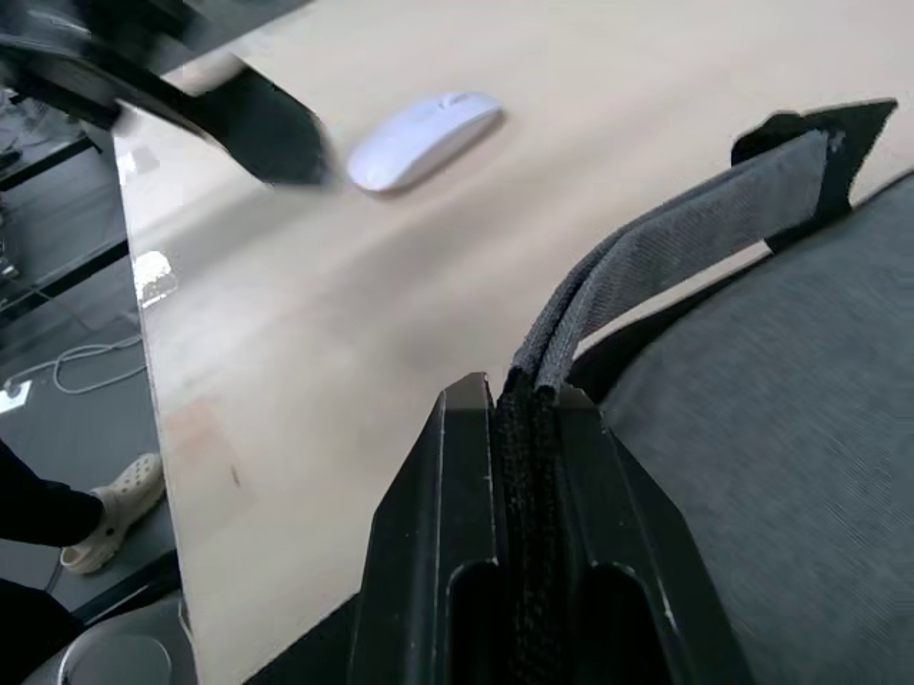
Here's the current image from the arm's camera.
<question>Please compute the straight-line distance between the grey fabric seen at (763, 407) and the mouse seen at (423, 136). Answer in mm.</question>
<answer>285 millimeters</answer>
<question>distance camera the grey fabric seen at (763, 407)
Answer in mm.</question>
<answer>124 millimeters</answer>
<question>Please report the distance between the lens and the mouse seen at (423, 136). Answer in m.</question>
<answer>0.354 meters</answer>
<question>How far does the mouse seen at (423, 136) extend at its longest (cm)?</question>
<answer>10.4 centimeters</answer>
